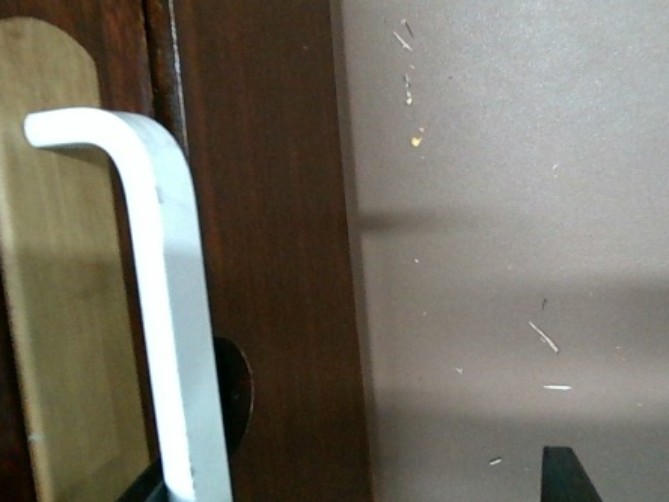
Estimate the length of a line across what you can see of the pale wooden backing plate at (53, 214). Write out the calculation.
Physical span ≈ 2.6 cm
Edge pixels: (3, 275), (119, 257)
Apparent span = √((119 − 3)² + (275 − 257)²) = 117 px
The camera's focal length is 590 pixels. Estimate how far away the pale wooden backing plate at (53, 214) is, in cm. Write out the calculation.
Distance from the camera = focal length × physical span ÷ apparent span = 590 × 2.6 ÷ 117 = 13.1 cm
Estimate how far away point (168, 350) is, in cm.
11.9
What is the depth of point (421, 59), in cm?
25.2
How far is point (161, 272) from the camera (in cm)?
11.7
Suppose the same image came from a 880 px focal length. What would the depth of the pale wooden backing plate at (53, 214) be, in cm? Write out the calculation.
Distance from the camera = focal length × physical span ÷ apparent span = 880 × 2.6 ÷ 117 = 19.6 cm
